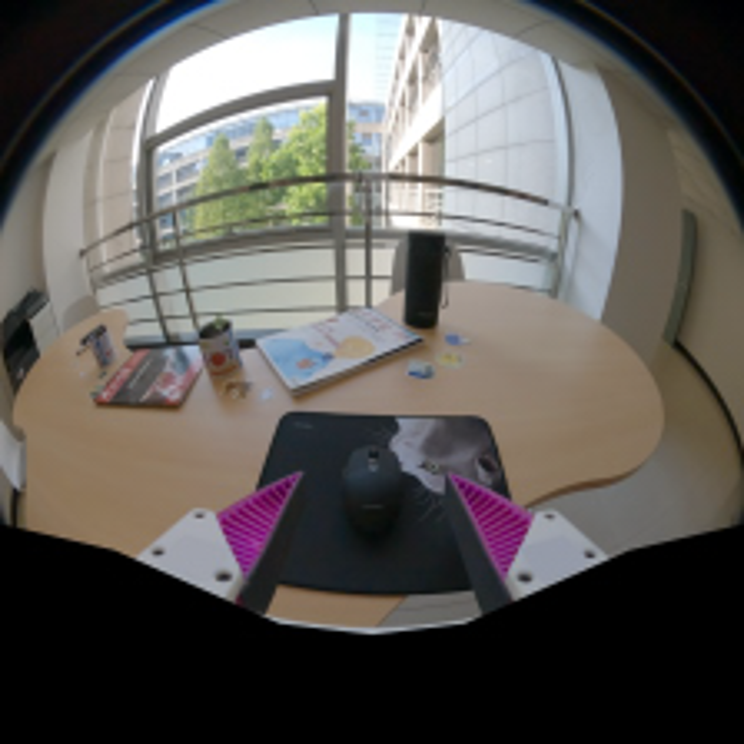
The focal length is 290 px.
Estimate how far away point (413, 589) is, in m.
0.212
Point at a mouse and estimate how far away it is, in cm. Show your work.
Pixel: (373, 479)
Opposite edges: (343, 489), (400, 489)
Size in the image = 400 − 343 = 57 px
Real size ≈ 5.6 cm
Distance = focal length × real size / size in the image = 290 × 5.6 / 57 = 28.5 cm
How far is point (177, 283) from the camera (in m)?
1.729
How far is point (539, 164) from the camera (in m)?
1.529
